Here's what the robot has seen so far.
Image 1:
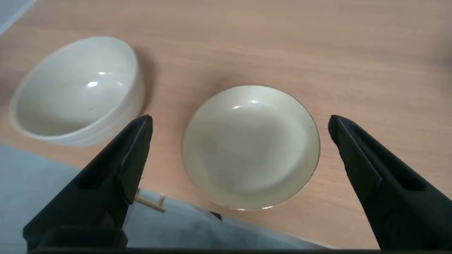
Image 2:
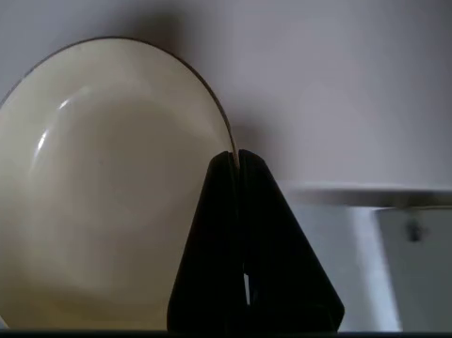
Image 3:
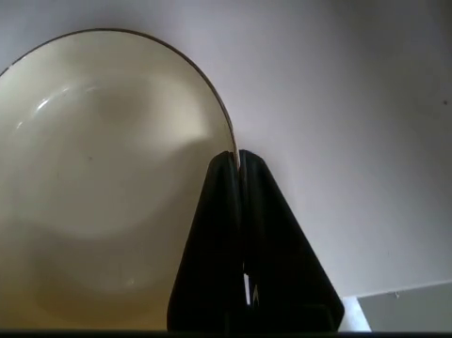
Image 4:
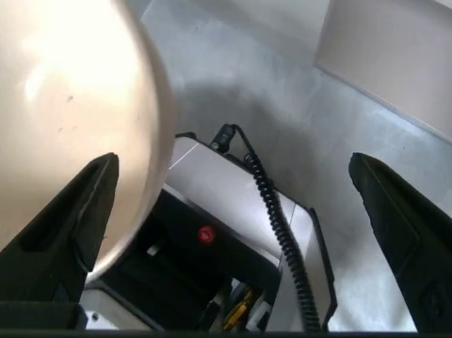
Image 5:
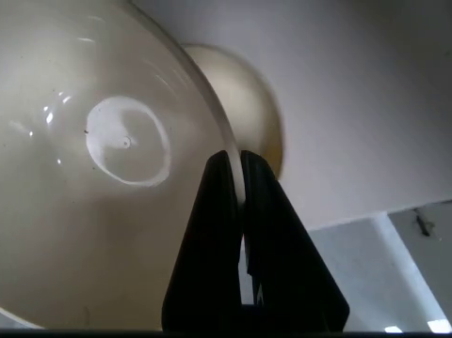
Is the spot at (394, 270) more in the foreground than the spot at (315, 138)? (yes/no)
no
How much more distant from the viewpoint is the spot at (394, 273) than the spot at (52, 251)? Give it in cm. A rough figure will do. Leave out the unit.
36
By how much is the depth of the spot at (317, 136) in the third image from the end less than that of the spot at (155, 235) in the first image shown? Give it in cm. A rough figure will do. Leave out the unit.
75
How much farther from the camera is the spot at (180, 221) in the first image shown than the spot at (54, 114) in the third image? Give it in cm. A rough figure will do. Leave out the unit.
77
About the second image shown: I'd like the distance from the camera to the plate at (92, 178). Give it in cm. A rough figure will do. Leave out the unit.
16
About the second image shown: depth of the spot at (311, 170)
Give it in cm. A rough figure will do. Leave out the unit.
19
